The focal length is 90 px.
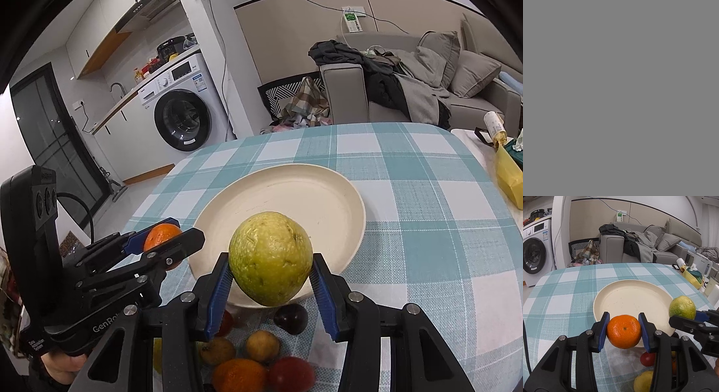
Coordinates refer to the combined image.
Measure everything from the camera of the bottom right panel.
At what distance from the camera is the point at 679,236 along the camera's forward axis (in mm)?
1883

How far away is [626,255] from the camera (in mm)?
1169

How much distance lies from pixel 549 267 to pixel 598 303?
1.440 metres

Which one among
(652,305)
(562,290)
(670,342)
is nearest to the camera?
(670,342)

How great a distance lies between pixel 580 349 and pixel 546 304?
10.92 inches

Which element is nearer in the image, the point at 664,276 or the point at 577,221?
the point at 664,276

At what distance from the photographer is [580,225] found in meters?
1.440

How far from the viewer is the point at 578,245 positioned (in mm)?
1784

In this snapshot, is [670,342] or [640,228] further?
[640,228]

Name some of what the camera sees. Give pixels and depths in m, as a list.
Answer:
- orange (624, 331): 0.092 m
- cream plate (634, 300): 0.274 m

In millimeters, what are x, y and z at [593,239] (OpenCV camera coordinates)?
(-632, -1215, 1758)

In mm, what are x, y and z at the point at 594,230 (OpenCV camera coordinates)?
(-599, -1385, 1615)

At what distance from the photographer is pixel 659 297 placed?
0.935 ft

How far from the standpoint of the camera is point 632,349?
0.540 ft

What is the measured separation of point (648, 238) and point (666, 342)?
181.5 cm

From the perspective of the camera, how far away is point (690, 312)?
0.113 metres

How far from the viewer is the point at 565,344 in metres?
0.059

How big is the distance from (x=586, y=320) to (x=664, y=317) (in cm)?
20.5
